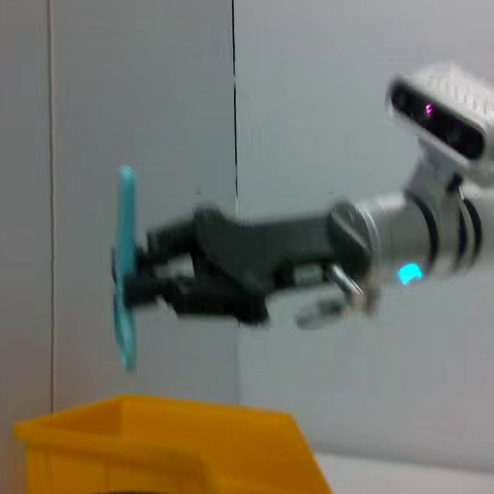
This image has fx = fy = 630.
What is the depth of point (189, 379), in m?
0.81
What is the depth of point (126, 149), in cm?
70.2
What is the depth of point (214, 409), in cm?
56.5
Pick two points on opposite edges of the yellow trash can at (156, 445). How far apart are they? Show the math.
Physical size ≈ 22.5 cm
Edges: (27, 445), (306, 445)
Size in the image = 306 - 27 = 279 px
